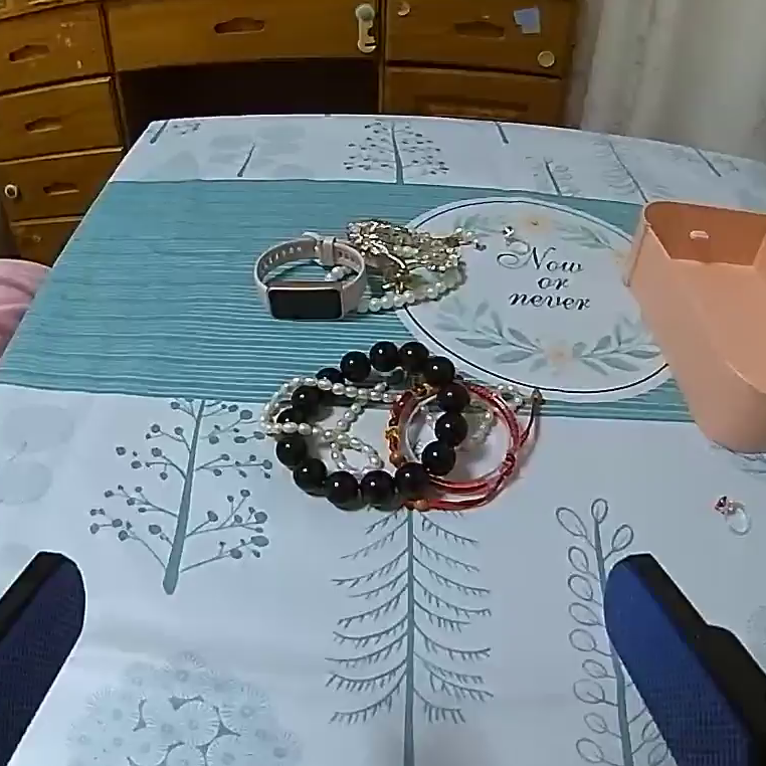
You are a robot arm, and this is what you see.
The watch remains still. In the picture, must the wooden dresser travel down or up to get to it? -> down
Is the watch wider than a width of 0.1 meters? -> no
Is the watch positioned on the right or on the left of the wooden dresser, as seen in the image? -> right
The watch is fixed. To meet it, should the wooden dresser go farther from the camera or closer to the camera? Reply with one of those two words. -> closer
